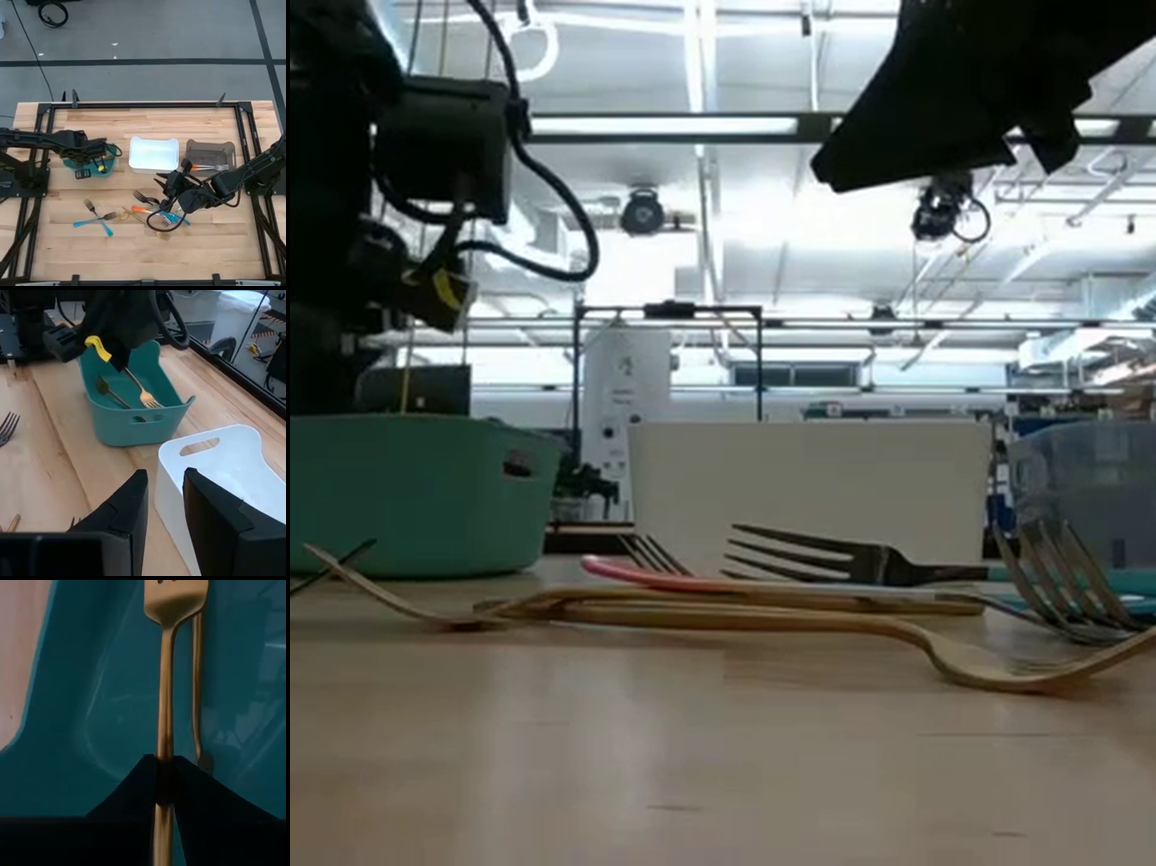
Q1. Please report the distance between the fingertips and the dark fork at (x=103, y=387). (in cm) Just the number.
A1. 36.7

